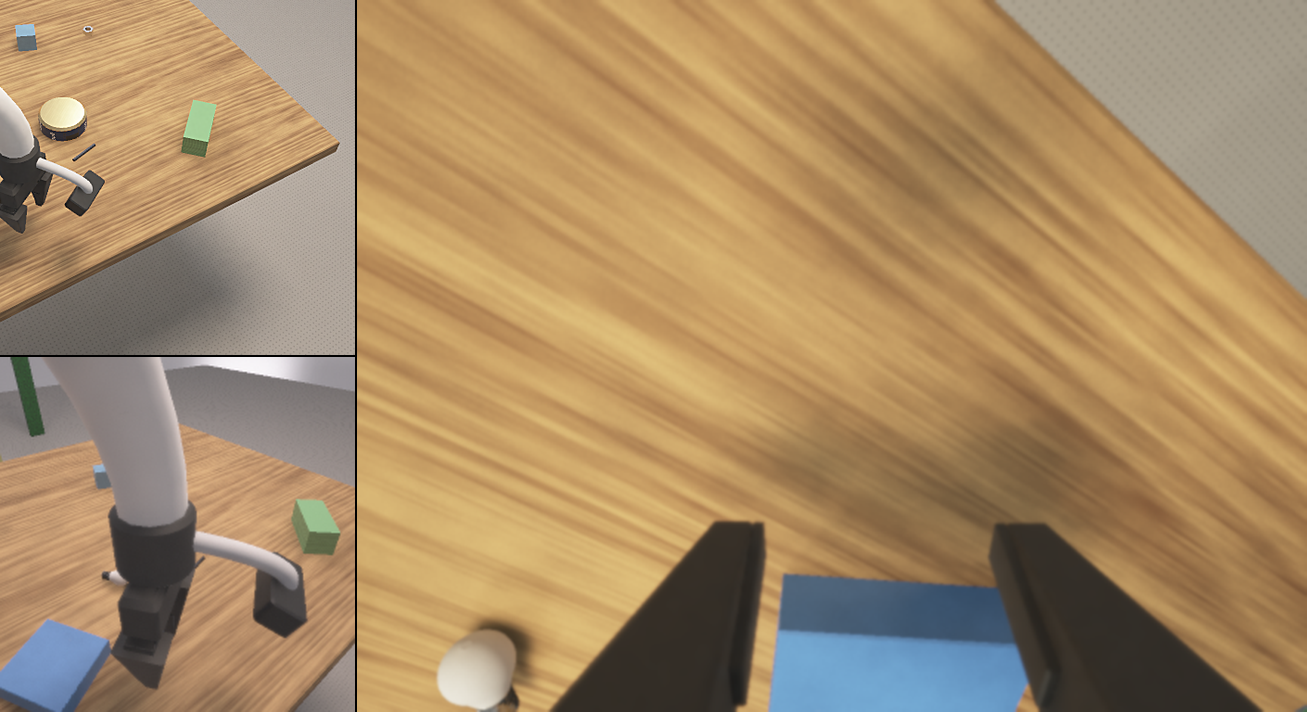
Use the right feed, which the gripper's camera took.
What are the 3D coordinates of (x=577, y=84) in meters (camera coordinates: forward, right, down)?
(0.116, -0.055, -0.058)

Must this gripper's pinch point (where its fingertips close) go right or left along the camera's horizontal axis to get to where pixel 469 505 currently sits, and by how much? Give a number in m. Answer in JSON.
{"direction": "left", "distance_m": 0.121}

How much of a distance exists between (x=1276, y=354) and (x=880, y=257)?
115mm

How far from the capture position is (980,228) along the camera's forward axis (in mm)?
132

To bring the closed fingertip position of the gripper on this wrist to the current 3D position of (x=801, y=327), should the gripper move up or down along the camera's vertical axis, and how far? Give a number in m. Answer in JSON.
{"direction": "up", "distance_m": 0.044}

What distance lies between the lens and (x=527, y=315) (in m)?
0.139

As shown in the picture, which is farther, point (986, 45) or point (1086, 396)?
point (1086, 396)

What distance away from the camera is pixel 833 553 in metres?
0.179

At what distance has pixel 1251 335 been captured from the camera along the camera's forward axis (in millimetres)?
147

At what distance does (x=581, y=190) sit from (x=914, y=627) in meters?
0.156

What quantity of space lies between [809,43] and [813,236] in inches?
1.61

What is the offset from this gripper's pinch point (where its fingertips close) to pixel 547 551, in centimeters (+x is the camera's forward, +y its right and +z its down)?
(6.9, -10.2, 2.7)

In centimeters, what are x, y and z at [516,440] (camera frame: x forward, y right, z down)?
(15.7, -9.1, 2.5)

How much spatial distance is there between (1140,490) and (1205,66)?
0.764m

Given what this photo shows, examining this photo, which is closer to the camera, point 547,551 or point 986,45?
point 986,45

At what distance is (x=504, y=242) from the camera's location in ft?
0.429

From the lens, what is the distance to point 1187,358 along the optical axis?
14.9 cm

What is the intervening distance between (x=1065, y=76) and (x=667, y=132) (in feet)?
0.290

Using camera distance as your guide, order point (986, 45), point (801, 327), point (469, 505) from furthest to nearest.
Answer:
1. point (469, 505)
2. point (801, 327)
3. point (986, 45)

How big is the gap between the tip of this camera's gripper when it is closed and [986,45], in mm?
105

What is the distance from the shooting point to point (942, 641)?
16.6 cm

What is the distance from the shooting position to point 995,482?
0.167 meters

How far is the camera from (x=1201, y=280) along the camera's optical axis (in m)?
0.139

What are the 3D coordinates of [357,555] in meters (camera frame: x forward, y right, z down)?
(0.175, -0.154, 0.065)

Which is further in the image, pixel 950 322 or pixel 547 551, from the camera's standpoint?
pixel 547 551

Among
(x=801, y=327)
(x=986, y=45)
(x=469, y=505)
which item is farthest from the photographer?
(x=469, y=505)

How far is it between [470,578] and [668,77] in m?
0.172
